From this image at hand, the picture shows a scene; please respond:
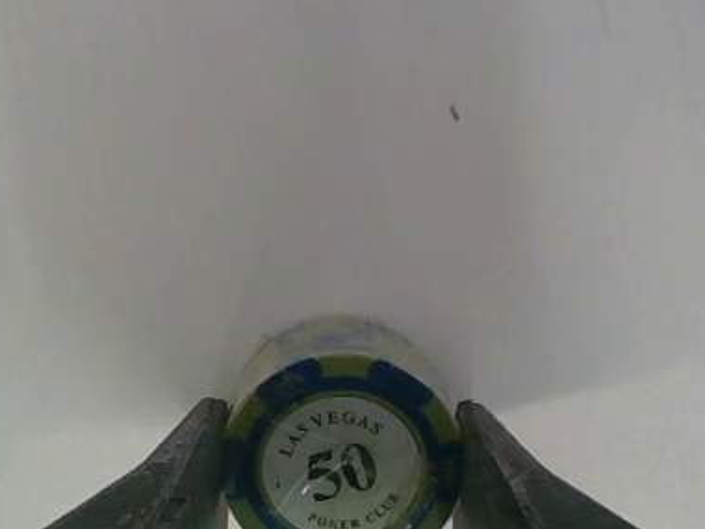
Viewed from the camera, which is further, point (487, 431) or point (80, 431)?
point (80, 431)

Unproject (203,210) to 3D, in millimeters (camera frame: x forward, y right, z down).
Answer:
(145, -27, -9)

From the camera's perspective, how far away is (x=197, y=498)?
4.06 inches

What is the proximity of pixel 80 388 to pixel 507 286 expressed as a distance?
0.272ft

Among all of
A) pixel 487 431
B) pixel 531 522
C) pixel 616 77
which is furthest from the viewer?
pixel 616 77

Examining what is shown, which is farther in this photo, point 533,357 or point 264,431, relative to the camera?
point 533,357

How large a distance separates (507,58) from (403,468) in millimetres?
73

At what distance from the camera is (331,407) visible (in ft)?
0.409

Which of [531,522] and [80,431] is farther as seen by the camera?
[80,431]

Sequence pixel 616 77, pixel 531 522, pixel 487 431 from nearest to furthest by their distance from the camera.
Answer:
pixel 531 522
pixel 487 431
pixel 616 77

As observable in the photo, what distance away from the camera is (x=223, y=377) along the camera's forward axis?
0.151 m

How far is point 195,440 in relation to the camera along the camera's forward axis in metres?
0.116

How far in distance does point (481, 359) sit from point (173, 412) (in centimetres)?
6.0

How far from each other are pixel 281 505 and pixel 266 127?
0.065m

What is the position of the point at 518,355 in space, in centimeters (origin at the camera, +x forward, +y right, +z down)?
(15.3, 3.2, 1.8)

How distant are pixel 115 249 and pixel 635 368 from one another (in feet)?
0.331

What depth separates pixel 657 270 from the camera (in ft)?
0.494

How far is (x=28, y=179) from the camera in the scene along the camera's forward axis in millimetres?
143

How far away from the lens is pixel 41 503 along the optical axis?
0.506ft

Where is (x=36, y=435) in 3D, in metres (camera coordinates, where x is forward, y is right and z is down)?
(0.152, -0.061, 0.033)

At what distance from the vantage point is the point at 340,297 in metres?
0.149

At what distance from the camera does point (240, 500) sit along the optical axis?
127 millimetres

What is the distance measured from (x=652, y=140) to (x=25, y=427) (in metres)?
0.129
